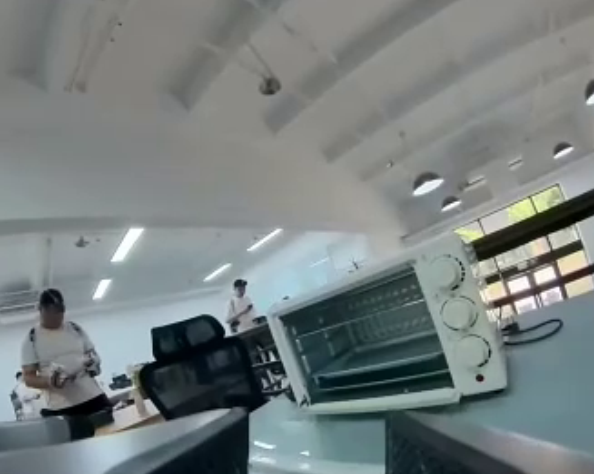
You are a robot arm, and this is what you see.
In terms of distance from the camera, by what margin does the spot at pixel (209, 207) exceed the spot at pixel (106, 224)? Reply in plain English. 0.76m farther.
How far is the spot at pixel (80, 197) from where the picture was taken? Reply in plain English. Around 1.88m.
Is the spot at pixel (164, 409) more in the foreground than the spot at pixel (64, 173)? yes
